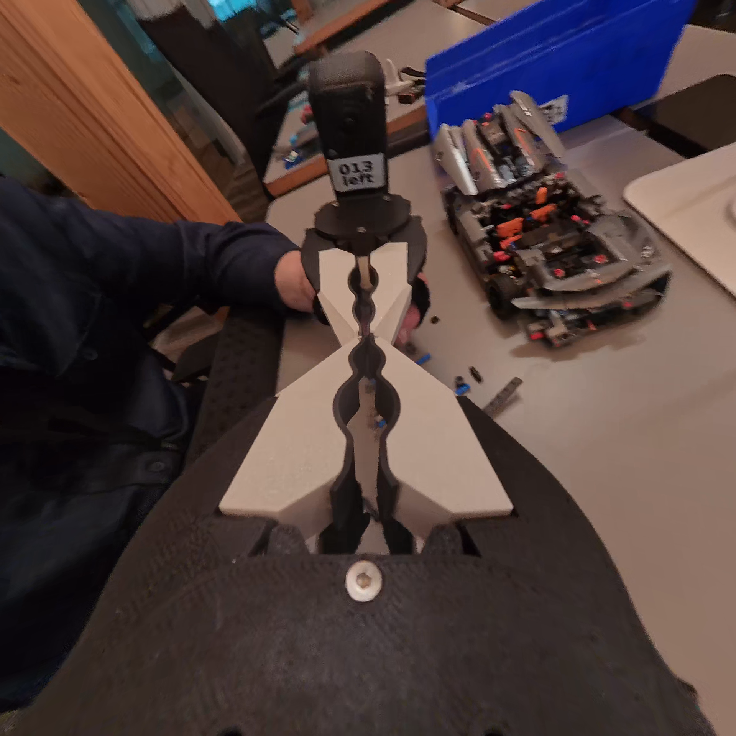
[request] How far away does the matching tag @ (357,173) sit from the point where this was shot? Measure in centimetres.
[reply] 22.4 centimetres
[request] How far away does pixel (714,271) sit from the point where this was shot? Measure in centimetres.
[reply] 25.2 centimetres
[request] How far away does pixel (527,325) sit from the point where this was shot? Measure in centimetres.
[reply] 29.4 centimetres
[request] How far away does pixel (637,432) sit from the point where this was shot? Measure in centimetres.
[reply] 21.6 centimetres
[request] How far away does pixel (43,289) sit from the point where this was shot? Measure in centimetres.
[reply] 29.6 centimetres
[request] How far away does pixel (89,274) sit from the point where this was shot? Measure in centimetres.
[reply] 34.8 centimetres
